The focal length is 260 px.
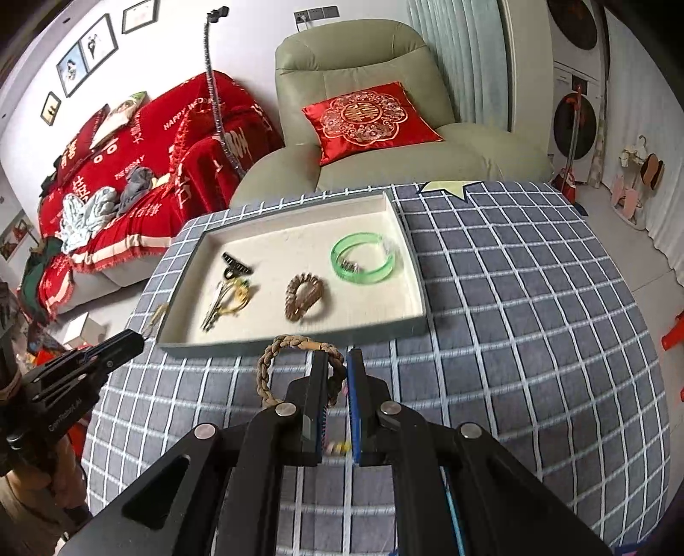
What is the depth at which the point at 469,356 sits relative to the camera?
20.7cm

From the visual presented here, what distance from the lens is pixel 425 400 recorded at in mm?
192

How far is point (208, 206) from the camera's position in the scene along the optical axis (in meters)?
0.832

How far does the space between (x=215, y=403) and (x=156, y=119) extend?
167.1 cm

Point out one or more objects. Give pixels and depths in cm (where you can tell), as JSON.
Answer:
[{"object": "cream tray", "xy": [411, 274], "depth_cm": 25.6}, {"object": "green bangle", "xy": [364, 263]}, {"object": "braided rope bracelet", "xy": [274, 364]}, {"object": "brown bead bracelet", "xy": [305, 296]}, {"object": "grey checked cloth", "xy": [535, 300], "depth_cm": 22.2}]

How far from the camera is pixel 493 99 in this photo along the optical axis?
2.278 ft

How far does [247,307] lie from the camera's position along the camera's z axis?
293 millimetres

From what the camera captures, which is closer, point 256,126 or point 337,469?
point 337,469

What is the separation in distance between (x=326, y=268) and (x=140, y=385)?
28.7 cm

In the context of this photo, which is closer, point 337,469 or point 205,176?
point 337,469

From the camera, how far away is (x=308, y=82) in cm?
87.2

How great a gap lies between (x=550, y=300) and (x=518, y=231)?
0.393ft

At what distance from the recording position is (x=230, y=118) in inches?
40.82

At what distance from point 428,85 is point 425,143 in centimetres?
48.0

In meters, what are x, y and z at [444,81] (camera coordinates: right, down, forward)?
(0.514, -0.984, 0.853)

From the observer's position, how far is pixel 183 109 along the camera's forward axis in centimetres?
102.8

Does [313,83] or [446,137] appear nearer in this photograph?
[446,137]

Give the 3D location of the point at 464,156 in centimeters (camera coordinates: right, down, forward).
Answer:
(36.7, -38.3, 60.5)
